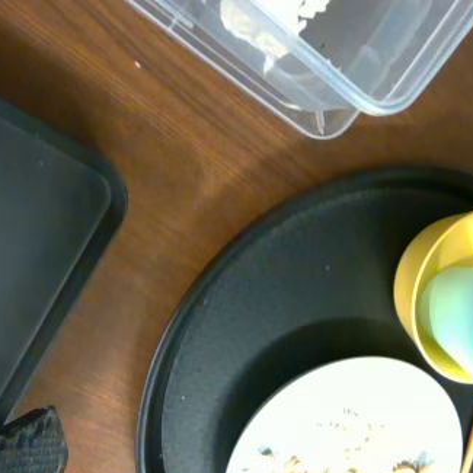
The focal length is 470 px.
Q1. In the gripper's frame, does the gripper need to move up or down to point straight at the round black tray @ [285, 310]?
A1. down

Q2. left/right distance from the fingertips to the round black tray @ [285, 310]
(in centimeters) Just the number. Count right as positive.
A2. -0.8

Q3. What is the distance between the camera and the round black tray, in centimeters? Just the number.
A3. 32.0

